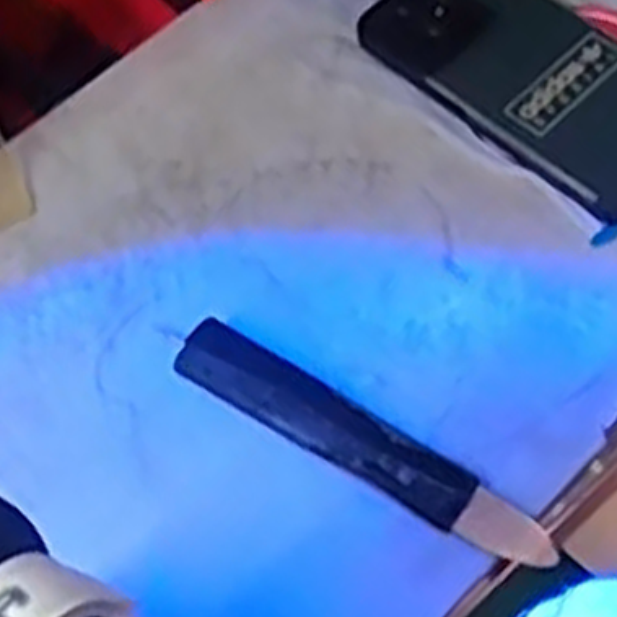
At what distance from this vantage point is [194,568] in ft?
1.60

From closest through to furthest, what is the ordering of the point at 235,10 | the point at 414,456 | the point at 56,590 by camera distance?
the point at 56,590, the point at 414,456, the point at 235,10

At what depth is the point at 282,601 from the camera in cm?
48.0

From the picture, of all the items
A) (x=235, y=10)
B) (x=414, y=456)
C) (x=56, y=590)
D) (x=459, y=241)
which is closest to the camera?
(x=56, y=590)

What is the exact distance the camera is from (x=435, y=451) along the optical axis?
50.5cm

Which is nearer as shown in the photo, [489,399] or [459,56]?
[489,399]

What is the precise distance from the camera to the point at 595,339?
54.0 cm

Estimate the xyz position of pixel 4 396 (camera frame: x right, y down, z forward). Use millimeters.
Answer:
(-128, 37, 529)

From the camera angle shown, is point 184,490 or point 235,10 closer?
point 184,490

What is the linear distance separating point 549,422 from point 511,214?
0.10 metres

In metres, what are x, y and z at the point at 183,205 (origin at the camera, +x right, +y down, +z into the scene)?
(-0.057, -0.047, 0.580)

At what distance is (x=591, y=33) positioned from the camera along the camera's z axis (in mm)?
595

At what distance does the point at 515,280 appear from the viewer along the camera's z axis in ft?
1.83

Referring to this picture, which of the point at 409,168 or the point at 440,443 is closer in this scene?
the point at 440,443

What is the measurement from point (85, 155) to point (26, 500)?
0.570 ft

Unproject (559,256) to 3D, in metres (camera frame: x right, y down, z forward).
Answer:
(0.109, -0.023, 0.560)

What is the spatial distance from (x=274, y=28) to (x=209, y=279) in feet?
0.49

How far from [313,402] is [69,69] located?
0.882 feet

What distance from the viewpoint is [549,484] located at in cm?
50.3

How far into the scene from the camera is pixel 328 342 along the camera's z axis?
543 mm

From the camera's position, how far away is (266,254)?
56.7cm

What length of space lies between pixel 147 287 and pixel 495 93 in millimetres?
185

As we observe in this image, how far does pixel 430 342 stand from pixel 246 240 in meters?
0.10
